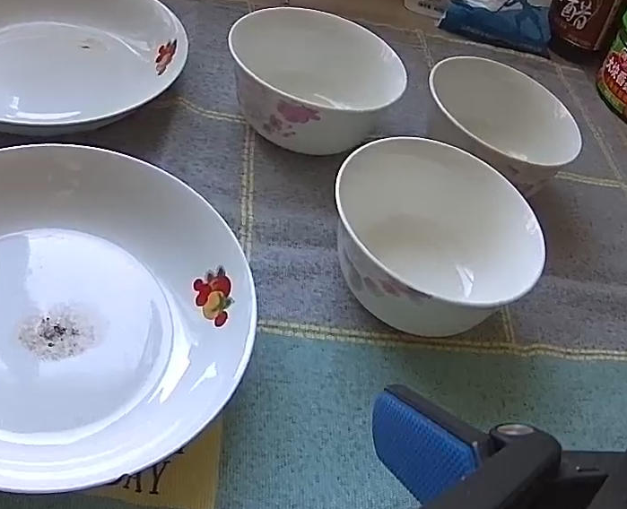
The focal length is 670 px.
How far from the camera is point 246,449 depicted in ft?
0.896

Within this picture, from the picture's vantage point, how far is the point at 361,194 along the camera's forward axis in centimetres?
34.3

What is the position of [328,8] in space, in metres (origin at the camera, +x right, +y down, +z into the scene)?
(0.019, -0.210, 0.548)

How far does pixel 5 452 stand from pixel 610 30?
2.026 feet

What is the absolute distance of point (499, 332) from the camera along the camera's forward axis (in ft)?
1.157

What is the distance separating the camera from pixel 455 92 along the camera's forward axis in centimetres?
43.5

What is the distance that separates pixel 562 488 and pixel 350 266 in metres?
0.227

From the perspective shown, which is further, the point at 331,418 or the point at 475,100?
the point at 475,100

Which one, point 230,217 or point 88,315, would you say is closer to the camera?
point 88,315

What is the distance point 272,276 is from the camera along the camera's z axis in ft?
1.106

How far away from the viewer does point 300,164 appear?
400 millimetres

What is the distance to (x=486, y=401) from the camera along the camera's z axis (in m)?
0.322

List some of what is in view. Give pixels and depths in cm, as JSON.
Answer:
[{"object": "near-middle plate", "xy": [47, 306], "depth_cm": 28.5}]

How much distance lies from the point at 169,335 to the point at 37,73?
21.6cm

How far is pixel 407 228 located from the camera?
36.6cm

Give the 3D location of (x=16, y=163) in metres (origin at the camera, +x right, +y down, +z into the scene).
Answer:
(-0.146, -0.045, 0.305)

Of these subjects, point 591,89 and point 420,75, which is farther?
point 591,89

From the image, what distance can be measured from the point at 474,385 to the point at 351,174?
0.122 metres
